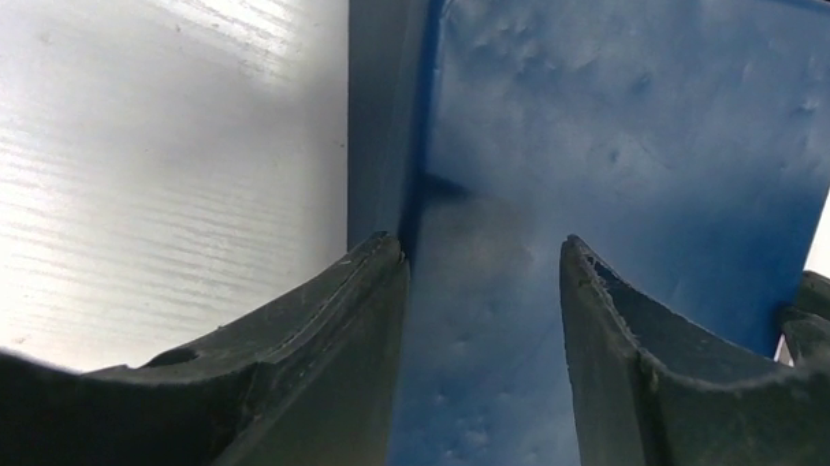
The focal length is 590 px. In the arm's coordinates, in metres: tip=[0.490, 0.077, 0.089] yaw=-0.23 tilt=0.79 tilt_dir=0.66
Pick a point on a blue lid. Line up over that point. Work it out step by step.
Blue lid: at (628, 93)
Going straight down, the gripper lands at: (462, 233)
Error right in the picture ≈ 0.053 m
Error up in the picture ≈ 0.033 m
Picture right, in the arm's axes = (cos(yaw), sin(yaw)) = (cos(-0.23), sin(-0.23)) = (0.974, -0.228)
Picture up, in the arm's axes = (-sin(yaw), cos(yaw)) = (0.228, 0.974)
Move = error right × picture right + error up × picture up = 0.053 × (0.974, -0.228) + 0.033 × (0.228, 0.974) = (0.059, 0.020) m
Goal = tip + move = (0.490, 0.077) + (0.059, 0.020) = (0.549, 0.097) m
Length of the move = √(0.059² + 0.020²) = 0.062 m
Lined up to begin with (within 0.02 m)? 0.062 ≥ 0.02, so no
